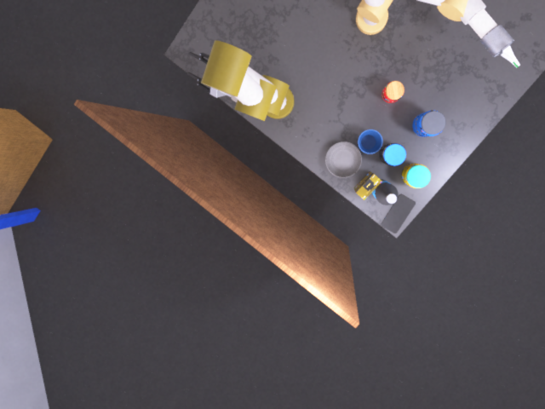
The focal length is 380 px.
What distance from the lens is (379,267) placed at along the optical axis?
2.274m

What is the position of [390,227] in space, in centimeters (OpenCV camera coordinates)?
(47.0, 9.0, 151.9)

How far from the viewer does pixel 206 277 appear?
2458mm

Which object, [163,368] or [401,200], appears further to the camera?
[163,368]

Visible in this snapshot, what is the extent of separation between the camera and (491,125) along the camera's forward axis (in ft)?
4.638

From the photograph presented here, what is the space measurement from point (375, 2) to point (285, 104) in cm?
46.6

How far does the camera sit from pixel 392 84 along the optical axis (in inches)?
53.30

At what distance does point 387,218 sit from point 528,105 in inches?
47.10

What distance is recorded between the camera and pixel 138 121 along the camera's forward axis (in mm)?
1592

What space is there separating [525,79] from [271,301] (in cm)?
175.3

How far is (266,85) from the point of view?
114.5 cm

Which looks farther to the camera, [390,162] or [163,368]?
[163,368]

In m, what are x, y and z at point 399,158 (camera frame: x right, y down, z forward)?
(0.453, -0.165, 1.357)

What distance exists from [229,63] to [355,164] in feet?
2.360

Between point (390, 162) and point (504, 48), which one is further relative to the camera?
point (390, 162)

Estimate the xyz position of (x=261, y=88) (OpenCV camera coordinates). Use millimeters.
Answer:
(-32, -345, 1144)

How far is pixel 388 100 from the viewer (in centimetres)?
139.3

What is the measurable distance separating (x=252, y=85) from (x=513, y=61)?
0.763m

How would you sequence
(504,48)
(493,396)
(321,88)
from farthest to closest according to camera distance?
(493,396), (321,88), (504,48)

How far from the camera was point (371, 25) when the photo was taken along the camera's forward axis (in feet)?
4.578

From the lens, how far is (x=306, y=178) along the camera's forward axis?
2267 mm

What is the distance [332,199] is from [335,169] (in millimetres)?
757

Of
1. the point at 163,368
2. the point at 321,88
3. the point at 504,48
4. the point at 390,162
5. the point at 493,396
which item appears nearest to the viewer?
the point at 504,48
